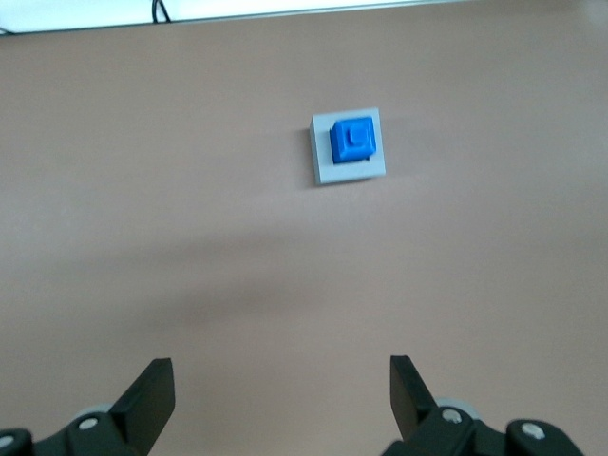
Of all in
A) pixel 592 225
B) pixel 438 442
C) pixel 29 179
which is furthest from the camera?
pixel 592 225

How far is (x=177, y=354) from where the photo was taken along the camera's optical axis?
573mm

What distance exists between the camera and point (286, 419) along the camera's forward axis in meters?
0.589

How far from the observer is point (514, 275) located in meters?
0.601

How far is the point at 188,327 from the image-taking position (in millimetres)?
572

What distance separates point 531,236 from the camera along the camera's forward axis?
23.60 inches

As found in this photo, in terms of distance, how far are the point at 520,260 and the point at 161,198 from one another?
23.01 inches

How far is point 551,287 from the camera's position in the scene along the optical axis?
60.6cm

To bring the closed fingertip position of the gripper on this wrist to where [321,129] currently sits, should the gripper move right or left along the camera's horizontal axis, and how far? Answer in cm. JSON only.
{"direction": "right", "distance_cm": 2.8}

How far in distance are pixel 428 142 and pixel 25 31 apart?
62.7 cm

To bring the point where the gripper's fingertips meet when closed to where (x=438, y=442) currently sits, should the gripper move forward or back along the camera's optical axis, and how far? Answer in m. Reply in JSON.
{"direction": "back", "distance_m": 0.068}

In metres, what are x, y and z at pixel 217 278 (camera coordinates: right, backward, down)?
(-0.142, -0.571, 0.078)

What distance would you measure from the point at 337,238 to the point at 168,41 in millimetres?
396

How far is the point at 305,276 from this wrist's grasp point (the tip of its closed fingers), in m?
0.426

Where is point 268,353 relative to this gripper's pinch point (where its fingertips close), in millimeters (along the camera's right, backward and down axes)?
(-54, -427, 146)

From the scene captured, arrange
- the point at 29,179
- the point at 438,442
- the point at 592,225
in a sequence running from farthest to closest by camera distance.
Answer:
the point at 592,225 → the point at 29,179 → the point at 438,442

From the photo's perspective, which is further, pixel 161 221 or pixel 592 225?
pixel 592 225

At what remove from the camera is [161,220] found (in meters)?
0.562

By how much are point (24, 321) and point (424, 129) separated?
2.260 ft

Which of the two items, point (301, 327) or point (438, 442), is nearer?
point (438, 442)

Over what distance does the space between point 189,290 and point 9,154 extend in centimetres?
33.4

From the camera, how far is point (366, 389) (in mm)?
595

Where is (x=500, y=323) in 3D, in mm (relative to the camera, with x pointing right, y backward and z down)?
(319, -604, 158)

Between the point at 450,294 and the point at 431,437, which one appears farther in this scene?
the point at 450,294

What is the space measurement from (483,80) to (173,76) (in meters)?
0.485

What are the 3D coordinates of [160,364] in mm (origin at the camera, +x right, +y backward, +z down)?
(-54, -131, 49)

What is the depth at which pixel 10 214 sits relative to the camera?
21.50 inches
